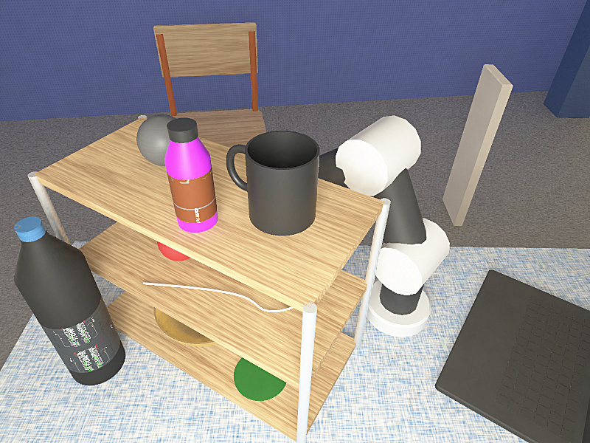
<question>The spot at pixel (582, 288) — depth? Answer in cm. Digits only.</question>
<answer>87.4</answer>
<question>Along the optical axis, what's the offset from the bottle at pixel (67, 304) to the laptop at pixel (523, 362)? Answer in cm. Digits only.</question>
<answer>15.4</answer>
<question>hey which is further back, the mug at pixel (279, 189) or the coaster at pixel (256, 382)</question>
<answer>coaster</answer>
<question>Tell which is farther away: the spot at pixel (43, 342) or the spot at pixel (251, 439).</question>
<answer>spot at pixel (43, 342)</answer>
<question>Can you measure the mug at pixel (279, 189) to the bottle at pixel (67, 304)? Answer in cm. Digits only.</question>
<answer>34.5</answer>
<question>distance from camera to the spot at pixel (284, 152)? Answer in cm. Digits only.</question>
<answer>51.7</answer>
